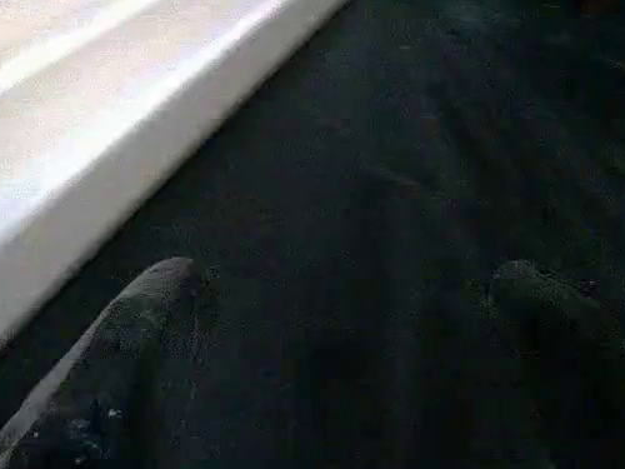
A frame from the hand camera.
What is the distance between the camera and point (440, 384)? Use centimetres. 15.7 centimetres
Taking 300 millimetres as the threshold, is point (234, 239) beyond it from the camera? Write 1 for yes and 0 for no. 0
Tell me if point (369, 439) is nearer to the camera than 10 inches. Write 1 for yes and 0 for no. 1
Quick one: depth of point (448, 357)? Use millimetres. 164 millimetres
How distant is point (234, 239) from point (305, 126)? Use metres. 0.083 metres
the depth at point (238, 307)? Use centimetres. 16.6 centimetres
